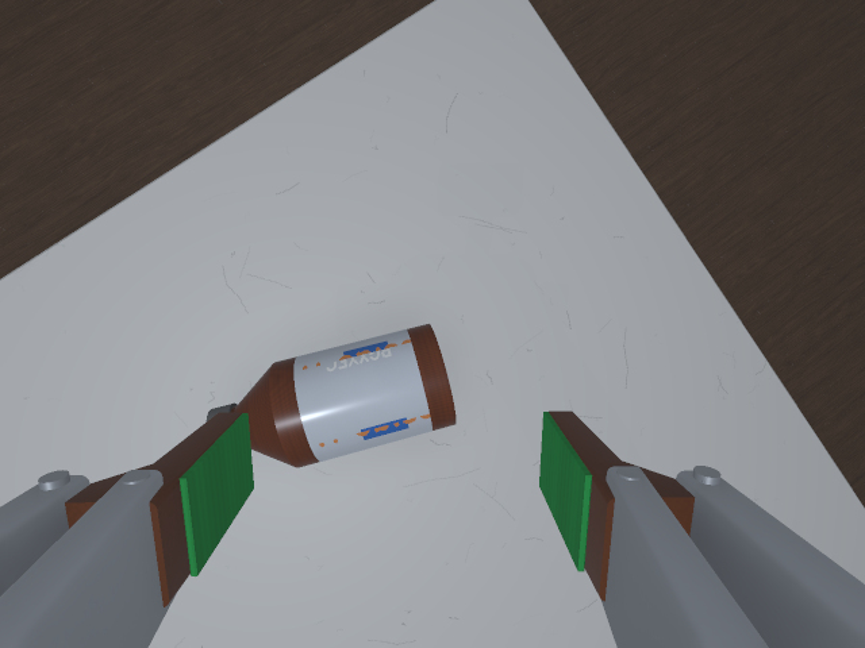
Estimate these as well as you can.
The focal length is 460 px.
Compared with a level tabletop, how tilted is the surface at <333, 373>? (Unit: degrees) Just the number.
37

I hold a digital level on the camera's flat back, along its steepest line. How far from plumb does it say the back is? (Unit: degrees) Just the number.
84

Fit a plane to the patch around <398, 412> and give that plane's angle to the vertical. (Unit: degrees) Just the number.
70

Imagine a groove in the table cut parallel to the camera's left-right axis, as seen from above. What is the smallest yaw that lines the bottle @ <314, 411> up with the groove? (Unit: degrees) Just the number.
14

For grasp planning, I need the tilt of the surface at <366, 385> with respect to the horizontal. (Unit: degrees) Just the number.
15

